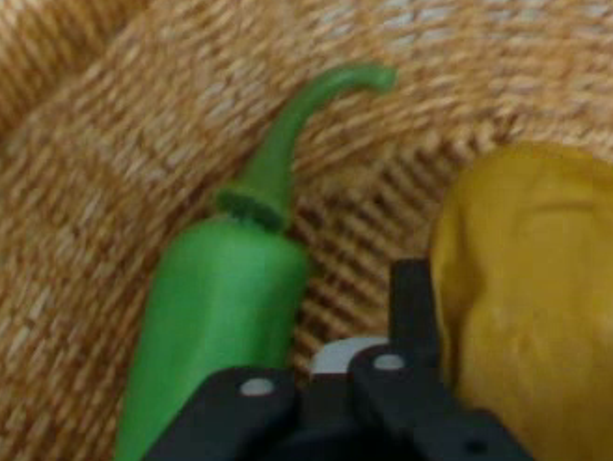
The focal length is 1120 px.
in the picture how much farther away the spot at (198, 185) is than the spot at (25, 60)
2.0 in

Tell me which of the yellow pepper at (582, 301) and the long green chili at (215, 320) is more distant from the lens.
the long green chili

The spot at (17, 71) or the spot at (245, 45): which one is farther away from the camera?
the spot at (245, 45)

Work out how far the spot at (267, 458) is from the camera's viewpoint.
5.4 in

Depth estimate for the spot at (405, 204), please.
10.4 in

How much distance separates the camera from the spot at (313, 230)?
10.4 in

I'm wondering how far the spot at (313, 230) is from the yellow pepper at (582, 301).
4.2 in

